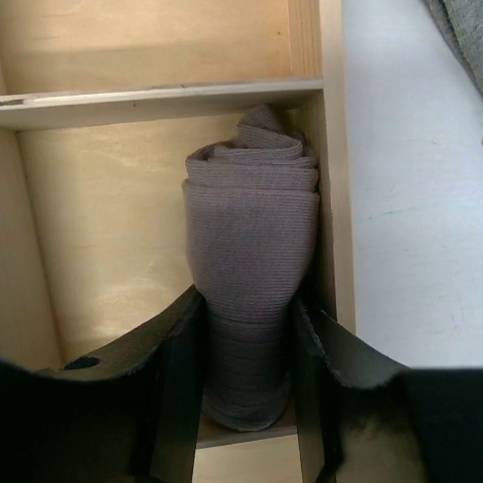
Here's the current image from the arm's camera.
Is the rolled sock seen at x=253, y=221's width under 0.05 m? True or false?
true

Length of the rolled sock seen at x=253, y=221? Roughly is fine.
The maximum extent of the rolled sock seen at x=253, y=221 is roughly 0.10 m.

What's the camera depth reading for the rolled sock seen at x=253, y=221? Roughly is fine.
The distance from the camera to the rolled sock seen at x=253, y=221 is 0.11 m.

